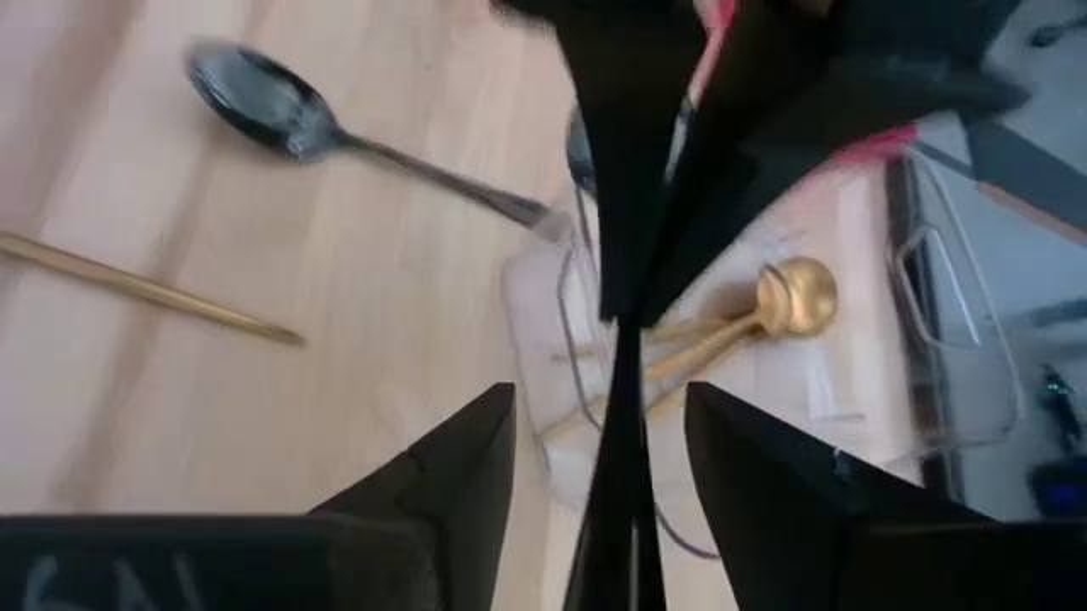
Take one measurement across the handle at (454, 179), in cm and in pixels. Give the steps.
True span: about 11.0 cm
Edge pixels: (343, 130), (540, 218)
Span in the image = sqrt((540 - 343)^2 + (218 - 130)^2) = 216 px
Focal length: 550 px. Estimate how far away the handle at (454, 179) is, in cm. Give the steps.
Depth = focal length * true span / span in the image = 550 * 11.0 / 216 = 28.0 cm
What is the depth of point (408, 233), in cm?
27.1
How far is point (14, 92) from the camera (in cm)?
21.6
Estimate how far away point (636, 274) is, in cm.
10.3
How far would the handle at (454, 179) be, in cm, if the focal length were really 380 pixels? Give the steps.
Depth = focal length * true span / span in the image = 380 * 11.0 / 216 = 19.4 cm
